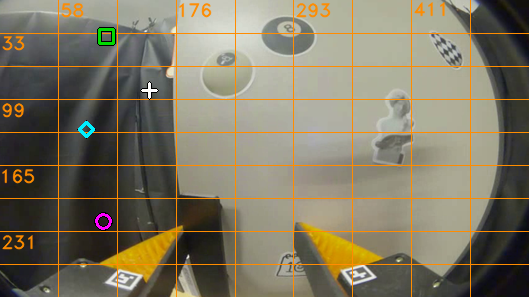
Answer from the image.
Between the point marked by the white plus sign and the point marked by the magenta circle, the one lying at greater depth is the point marked by the white plus sign.
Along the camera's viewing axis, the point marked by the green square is 56.7 cm out.
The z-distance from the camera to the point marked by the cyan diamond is 54.6 cm.
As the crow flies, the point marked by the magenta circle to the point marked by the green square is 93.9 cm.
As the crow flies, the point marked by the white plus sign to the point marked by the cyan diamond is 33.6 cm.
